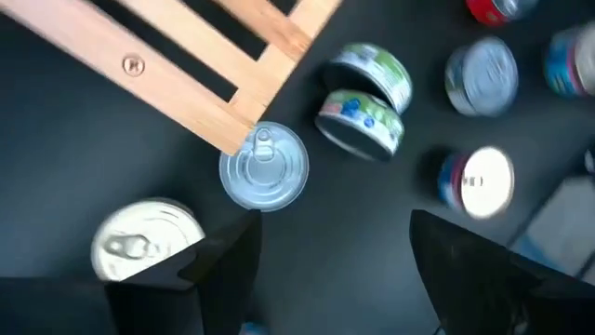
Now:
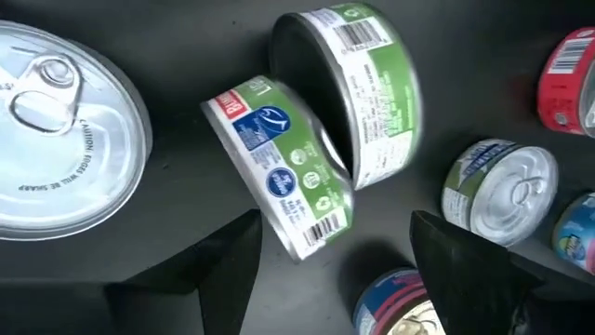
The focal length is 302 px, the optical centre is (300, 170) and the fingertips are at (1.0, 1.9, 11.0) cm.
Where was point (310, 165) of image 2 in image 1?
[375, 111]
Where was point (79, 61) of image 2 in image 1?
[268, 127]
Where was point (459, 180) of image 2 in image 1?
[452, 85]
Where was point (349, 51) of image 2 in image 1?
[365, 63]
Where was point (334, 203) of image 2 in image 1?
[392, 120]
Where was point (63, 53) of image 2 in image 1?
[262, 127]
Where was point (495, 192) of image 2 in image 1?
[478, 80]
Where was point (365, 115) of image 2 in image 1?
[385, 82]
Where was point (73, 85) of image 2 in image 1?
[270, 137]
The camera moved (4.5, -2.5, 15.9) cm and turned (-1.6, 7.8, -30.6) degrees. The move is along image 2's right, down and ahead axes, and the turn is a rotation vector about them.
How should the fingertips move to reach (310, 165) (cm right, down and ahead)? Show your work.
Same point in image 1: (375, 111)
Lens distortion: small
Without the rotation = (375, 111) rotated by (1.6, -7.8, 30.6) degrees = (356, 139)
Disparity in x = 356 - 310 = 46 px
Pixels from centre = 356 - 300 = 56 px
Depth = (focal length * move right - pixels from centre * move ahead) / disparity = (302 * 4.5 - 56 * 15.9) / 46 = (1359 - 890.4) / 46 = 468.6 / 46 = 10.2 cm
Right of the camera = (x - centre x) * depth / focal length = (310 - 300) * 10.2 / 302 = 0.3 cm
Down from the camera = (y - centre y) * depth / focal length = (165 - 170) * 10.2 / 302 = -0.2 cm
From the fingertips = (right, down, depth) - fingertips = (0.3, -0.2, 10.2) - (1.0, 1.9, 11.0) = (-0.7, -2.1, -0.8) cm
Is that point where the fingertips would close? no
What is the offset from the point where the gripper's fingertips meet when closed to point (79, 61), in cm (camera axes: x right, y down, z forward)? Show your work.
Same point in image 1: (268, 127)
Lens distortion: small
Without the rotation = (268, 127) rotated by (1.6, -7.8, 30.6) degrees = (257, 96)
Disparity in x = 257 - 79 = 178 px
Pixels from centre = 257 - 300 = -43 px
Depth = (focal length * move right - pixels from centre * move ahead) / disparity = (302 * 4.5 - (-43) * 15.9) / 178 = (1359 - (-683.7)) / 178 = 2042.7 / 178 = 11.5 cm
Right of the camera = (x - centre x) * depth / focal length = (79 - 300) * 11.5 / 302 = -8.4 cm
Down from the camera = (y - centre y) * depth / focal length = (61 - 170) * 11.5 / 302 = -4.2 cm
From the fingertips = (right, down, depth) - fingertips = (-8.4, -4.2, 11.5) - (1.0, 1.9, 11.0) = (-9.4, -6.1, 0.5) cm
Is that point where the fingertips would close? no
